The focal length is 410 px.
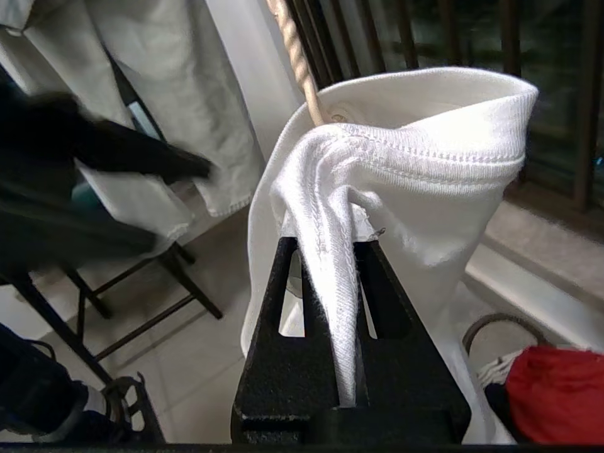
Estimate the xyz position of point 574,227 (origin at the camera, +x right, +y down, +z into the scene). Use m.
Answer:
(0.487, 0.002, 0.742)

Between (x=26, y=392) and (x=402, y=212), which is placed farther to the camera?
(x=26, y=392)

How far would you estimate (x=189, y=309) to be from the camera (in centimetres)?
147.8

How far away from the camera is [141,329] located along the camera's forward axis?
1.430 meters

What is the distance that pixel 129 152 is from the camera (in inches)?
9.11

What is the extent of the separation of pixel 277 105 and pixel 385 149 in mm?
1514

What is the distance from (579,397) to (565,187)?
1.357ft

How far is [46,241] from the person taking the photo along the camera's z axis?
5.31 inches

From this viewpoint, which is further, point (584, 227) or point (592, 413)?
point (584, 227)

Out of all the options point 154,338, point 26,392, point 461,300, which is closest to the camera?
point 26,392

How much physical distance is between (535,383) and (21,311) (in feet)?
5.419

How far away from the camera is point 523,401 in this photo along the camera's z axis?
522 millimetres

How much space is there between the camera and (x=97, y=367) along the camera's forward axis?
49.02 inches

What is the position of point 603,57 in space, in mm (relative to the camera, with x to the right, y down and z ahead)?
(416, -233, 573)

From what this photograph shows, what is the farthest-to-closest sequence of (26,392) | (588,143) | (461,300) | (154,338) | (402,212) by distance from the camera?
(154,338) → (461,300) → (588,143) → (26,392) → (402,212)

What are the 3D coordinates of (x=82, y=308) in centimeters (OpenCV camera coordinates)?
(-76.6, 28.7, 139.4)

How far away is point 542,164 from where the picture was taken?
0.779 metres

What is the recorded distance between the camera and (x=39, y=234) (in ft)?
0.440

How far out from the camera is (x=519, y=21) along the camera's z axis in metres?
0.636

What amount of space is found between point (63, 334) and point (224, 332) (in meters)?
0.469

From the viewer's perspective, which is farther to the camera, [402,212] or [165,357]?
[165,357]

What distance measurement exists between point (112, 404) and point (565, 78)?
827 mm

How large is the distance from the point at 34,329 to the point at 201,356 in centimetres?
76.4
